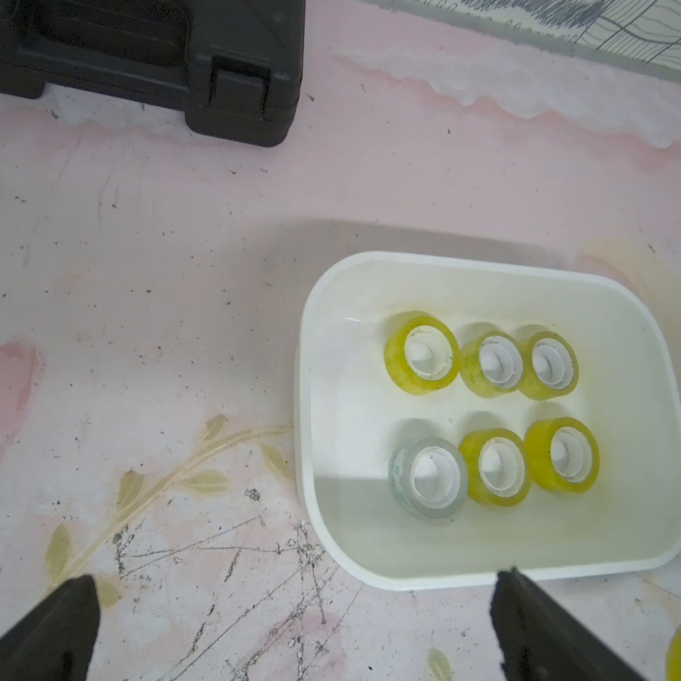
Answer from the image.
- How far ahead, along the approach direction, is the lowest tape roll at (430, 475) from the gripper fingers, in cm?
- 15.6 centimeters
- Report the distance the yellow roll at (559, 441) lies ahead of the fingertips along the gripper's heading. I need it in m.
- 0.190 meters
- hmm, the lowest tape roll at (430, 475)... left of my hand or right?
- right
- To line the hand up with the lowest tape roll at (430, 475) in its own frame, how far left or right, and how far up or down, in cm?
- right: 8.9 centimeters, then down: 10.1 centimeters
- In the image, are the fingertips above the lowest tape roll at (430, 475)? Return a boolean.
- false
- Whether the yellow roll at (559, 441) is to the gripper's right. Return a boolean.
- true
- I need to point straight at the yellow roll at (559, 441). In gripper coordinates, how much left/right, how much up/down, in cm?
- right: 19.4 centimeters, then down: 10.1 centimeters
